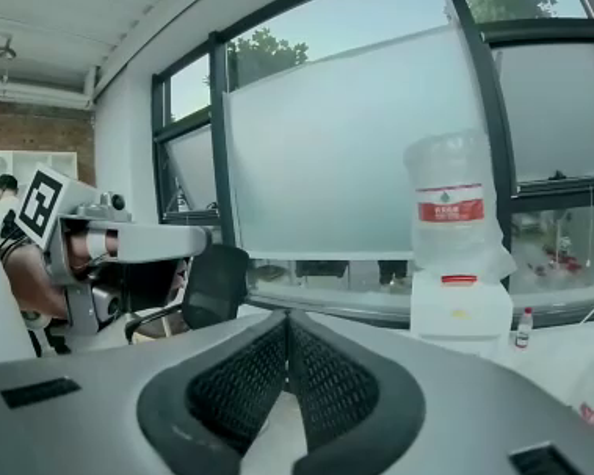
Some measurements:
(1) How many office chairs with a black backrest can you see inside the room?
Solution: You can see one office chair with a black backrest.
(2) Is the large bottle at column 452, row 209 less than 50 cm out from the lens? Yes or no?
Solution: no
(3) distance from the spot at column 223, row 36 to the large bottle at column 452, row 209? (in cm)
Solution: 202
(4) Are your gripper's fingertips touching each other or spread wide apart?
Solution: Touching at the tips
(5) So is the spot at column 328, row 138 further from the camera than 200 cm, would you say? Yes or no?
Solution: no
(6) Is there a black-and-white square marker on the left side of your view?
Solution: Yes, there is
